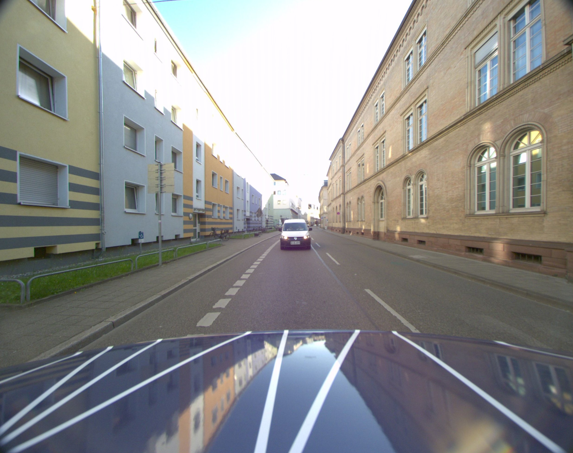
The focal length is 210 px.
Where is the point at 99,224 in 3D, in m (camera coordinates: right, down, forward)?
(-6.75, -0.07, 7.60)

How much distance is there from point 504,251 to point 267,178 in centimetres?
4119

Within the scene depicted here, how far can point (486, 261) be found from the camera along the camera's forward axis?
7735 millimetres

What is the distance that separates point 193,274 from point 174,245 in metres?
7.28

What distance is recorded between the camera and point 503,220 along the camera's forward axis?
716 cm

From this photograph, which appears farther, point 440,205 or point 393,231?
point 393,231

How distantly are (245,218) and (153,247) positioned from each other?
1799 cm

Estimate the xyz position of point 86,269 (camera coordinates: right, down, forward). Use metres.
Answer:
(-6.52, 1.38, 6.87)

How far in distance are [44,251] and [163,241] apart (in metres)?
5.48

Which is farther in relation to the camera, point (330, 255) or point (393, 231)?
point (393, 231)

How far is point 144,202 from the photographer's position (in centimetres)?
1016

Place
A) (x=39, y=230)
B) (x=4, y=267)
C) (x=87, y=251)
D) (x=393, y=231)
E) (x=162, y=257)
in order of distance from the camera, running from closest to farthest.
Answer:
1. (x=4, y=267)
2. (x=39, y=230)
3. (x=87, y=251)
4. (x=162, y=257)
5. (x=393, y=231)

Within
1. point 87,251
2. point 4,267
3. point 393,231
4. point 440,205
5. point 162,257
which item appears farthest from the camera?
point 393,231

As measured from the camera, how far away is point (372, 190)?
19.9 meters

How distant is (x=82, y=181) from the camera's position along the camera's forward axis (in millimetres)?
7167

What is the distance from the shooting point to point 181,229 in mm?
13355

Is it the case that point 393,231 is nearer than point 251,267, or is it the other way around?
point 251,267

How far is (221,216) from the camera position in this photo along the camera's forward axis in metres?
20.9

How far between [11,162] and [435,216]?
1552cm

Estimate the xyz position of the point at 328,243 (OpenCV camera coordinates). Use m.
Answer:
(3.32, 1.37, 16.79)

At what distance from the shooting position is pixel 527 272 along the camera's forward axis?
6310 mm

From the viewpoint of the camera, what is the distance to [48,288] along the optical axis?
4611mm

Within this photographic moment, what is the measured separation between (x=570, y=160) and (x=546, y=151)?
0.65 meters
